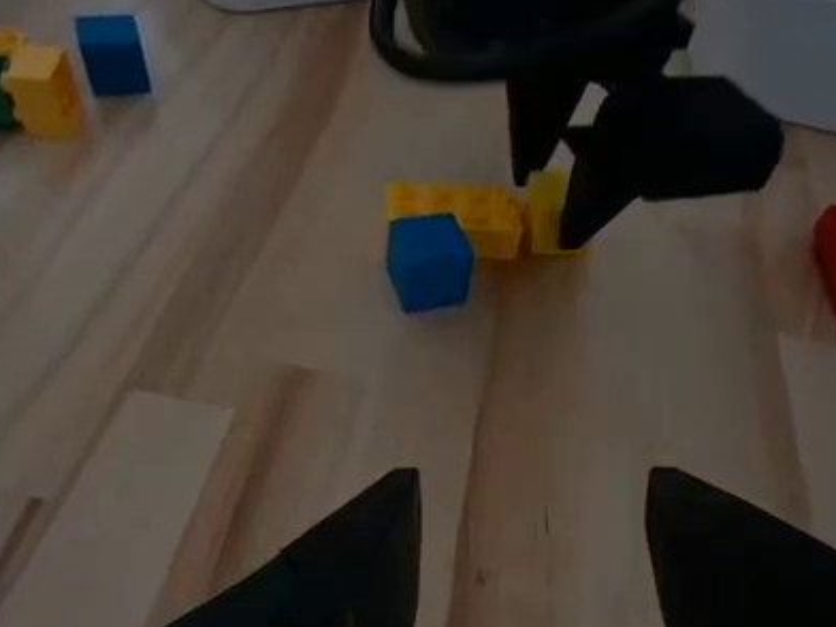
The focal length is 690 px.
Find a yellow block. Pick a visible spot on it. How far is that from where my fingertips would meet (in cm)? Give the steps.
Where the fingertips would meet: at (540, 504), depth ≈ 11.0 cm
Yellow block: at (37, 82), depth ≈ 32.6 cm
Ahead = object depth - fingertip depth = 32.6 - 11.0 = 21.6 cm
Right of the fingertips ≈ -21.9 cm
Down from the fingertips ≈ -16.3 cm
Straight-line distance = √(ahead² + right² + down²) = √(21.6² + (-21.9)² + (-16.3)²) = 34.8 cm
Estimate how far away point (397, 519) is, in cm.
8.7
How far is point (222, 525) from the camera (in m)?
0.24
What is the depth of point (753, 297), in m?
0.35
